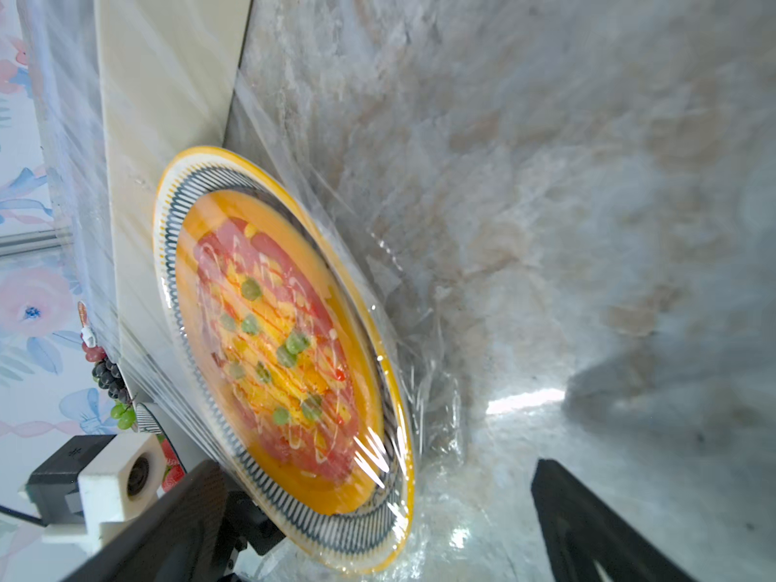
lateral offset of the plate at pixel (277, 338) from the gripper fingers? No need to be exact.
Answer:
Left 6 centimeters
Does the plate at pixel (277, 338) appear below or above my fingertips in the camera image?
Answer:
Above
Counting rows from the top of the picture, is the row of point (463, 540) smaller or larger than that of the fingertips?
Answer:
Larger
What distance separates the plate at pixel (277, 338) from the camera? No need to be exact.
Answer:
18 centimeters
